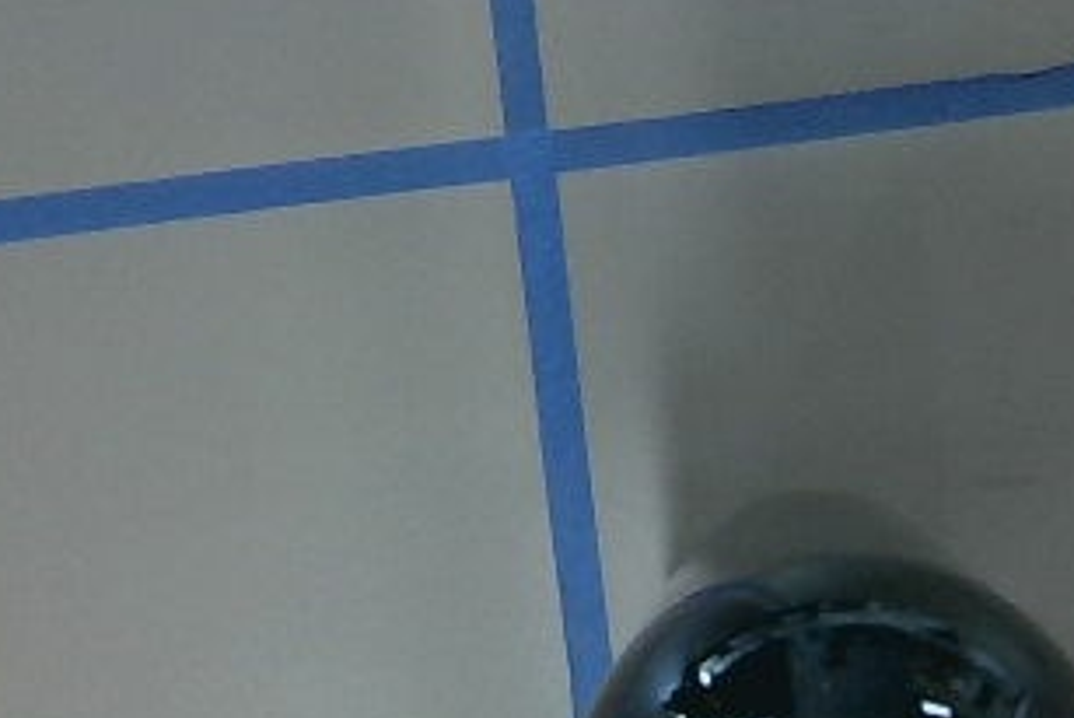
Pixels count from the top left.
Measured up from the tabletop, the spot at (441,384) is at 0.0 cm.
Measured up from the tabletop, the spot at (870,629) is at 16.0 cm.
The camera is 36.1 cm above the tabletop.
